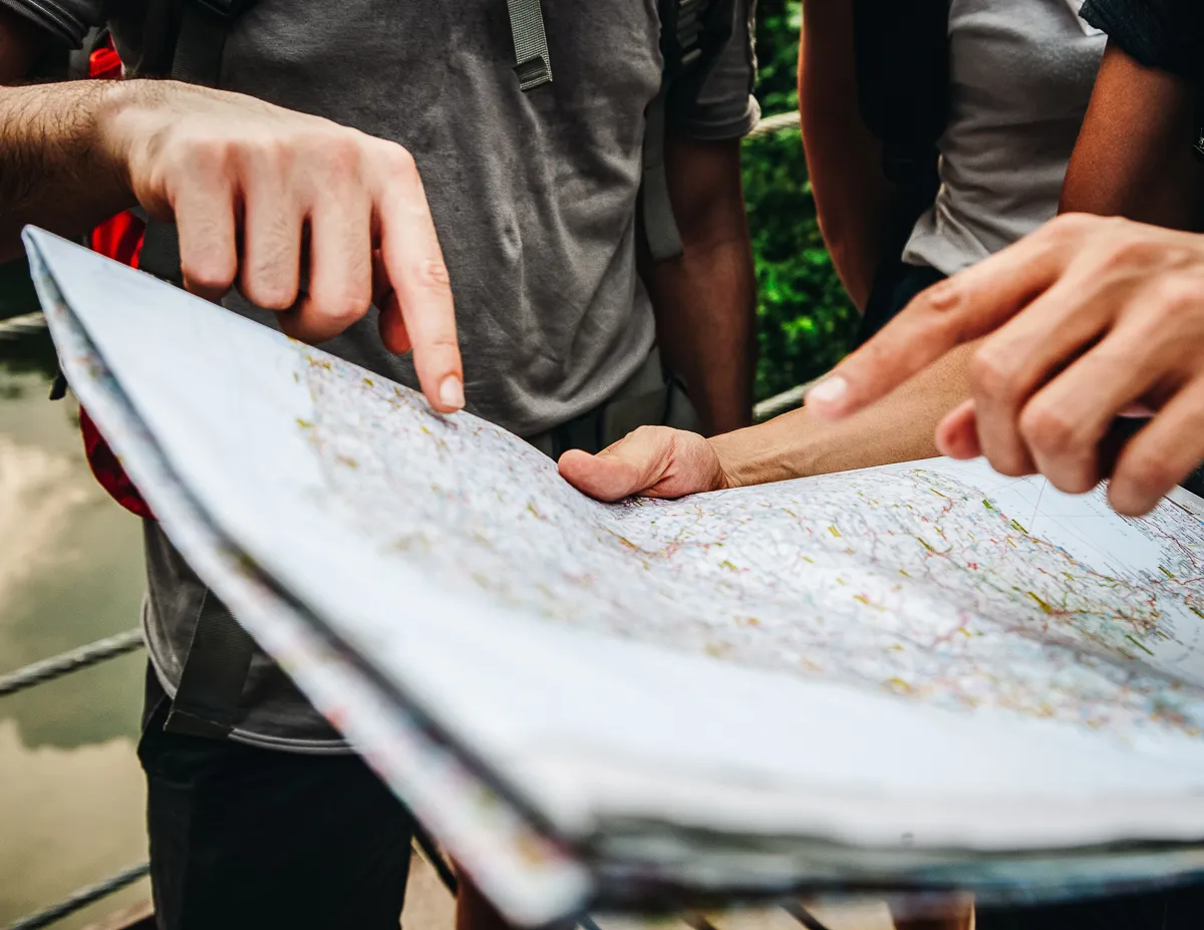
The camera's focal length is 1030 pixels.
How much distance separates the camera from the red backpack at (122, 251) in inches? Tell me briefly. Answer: 26.6 inches, roughly.
